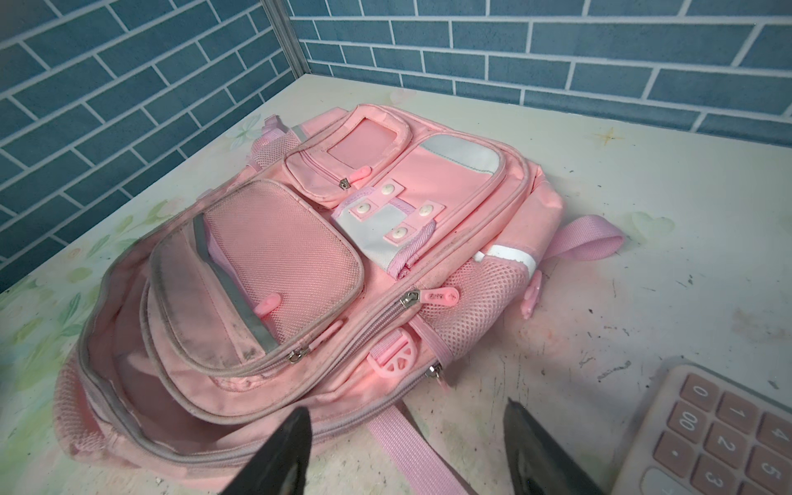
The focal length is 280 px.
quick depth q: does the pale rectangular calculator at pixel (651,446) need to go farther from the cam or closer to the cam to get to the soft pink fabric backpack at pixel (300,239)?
Farther.

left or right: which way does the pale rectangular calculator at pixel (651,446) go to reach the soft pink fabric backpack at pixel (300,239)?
Left.

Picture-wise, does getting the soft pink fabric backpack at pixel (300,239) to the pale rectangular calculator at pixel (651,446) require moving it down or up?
Down.

